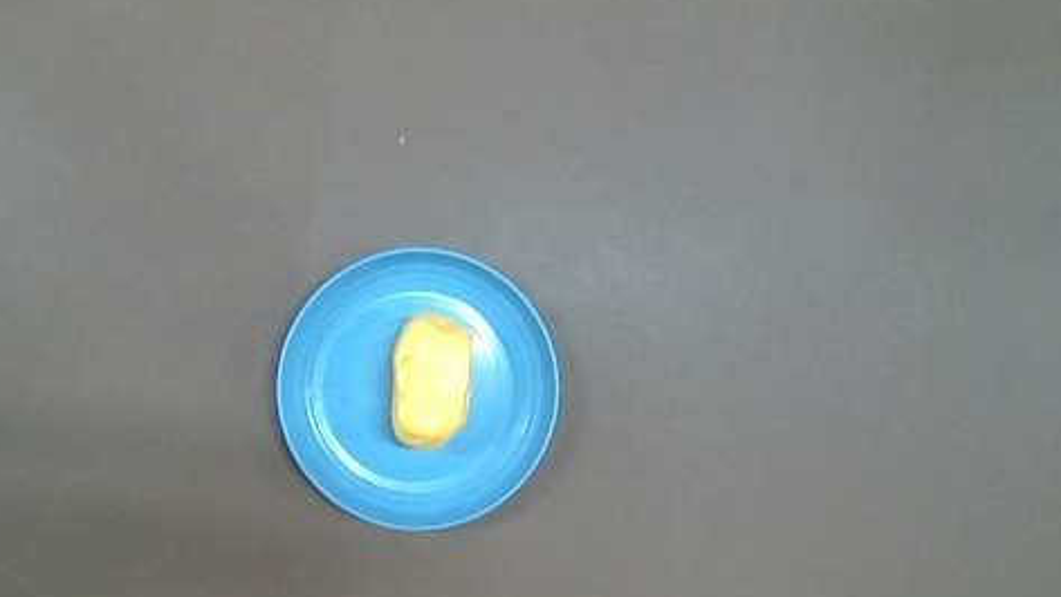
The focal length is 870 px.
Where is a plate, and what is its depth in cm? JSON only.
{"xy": [333, 375], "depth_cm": 61.8}
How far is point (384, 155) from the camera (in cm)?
62.5
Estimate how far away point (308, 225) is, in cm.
62.5
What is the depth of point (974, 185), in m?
0.629
